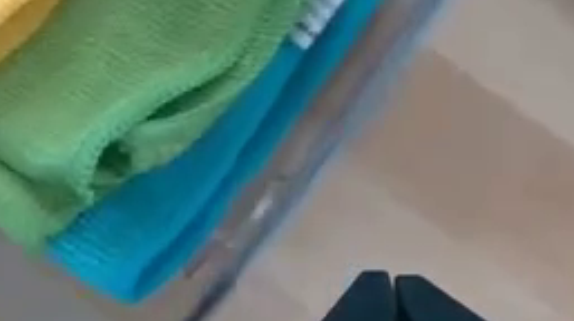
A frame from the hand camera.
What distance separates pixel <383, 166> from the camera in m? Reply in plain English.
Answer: The depth of pixel <383, 166> is 0.223 metres.
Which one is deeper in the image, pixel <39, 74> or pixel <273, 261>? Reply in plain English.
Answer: Measured from the camera, the farther of pixel <273, 261> and pixel <39, 74> is pixel <273, 261>.
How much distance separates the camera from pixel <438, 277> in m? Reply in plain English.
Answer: Pixel <438, 277> is at a depth of 0.221 metres.
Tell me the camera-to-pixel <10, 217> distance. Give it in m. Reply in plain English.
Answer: The range from the camera to pixel <10, 217> is 0.172 metres.
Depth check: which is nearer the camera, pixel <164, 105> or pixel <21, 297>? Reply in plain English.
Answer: When pixel <164, 105> and pixel <21, 297> are compared by distance to the camera, the closer is pixel <164, 105>.
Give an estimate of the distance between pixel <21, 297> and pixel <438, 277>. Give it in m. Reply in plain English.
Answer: The actual distance between pixel <21, 297> and pixel <438, 277> is close to 0.137 metres.
